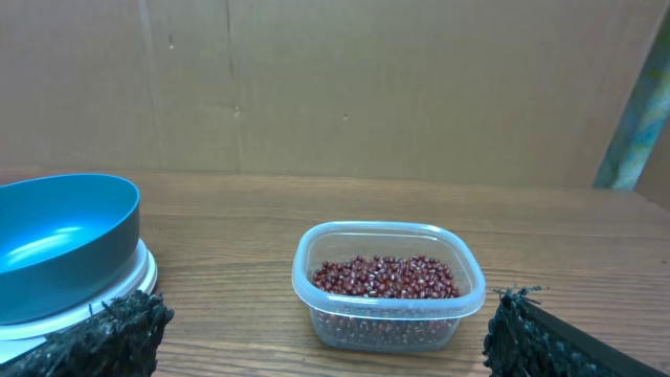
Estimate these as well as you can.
### A crop window starts centred on the image; to bring it closer to the white scale at (22, 335), should it slide right or left?
Left

### Pushing the bowl at (70, 213) leftward: does that bring it nearer the image centre?
No

